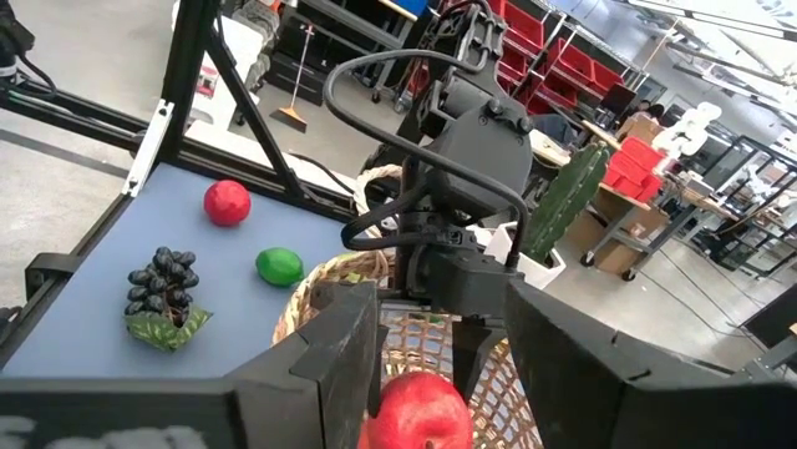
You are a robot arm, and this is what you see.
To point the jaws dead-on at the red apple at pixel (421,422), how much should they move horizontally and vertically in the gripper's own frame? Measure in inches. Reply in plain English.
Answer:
The in-plane displacement from the gripper axis to the red apple at pixel (421,422) amounts to 0.2 inches right and 7.1 inches down.
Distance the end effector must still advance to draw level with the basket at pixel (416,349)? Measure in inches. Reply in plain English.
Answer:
Only counting the approach direction, the basket at pixel (416,349) is forward of the fingertip plane by 12.6 inches.
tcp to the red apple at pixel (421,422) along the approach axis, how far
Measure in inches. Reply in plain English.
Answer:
The forward offset of the red apple at pixel (421,422) from the gripper's fingertips along the tool axis is 5.0 inches.
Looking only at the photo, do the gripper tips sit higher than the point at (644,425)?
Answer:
Yes.
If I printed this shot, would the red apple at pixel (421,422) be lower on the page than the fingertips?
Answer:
Yes.
